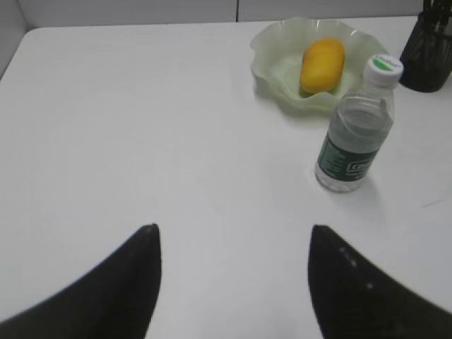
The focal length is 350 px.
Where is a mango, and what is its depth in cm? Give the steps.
Position in the image: (323, 58)
Opposite edges: (303, 63), (342, 69)
Apparent span = sqrt((342 - 303)^2 + (69 - 63)^2) = 39 px
Real span: about 5.9 cm
Depth = focal length * real span / apparent span = 350 * 5.9 / 39 = 52.9 cm
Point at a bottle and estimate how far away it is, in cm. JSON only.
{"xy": [361, 121], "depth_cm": 34.1}
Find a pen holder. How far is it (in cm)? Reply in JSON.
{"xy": [426, 58], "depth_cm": 52.0}
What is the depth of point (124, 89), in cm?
54.3
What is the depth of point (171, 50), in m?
0.616
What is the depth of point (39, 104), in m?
0.515
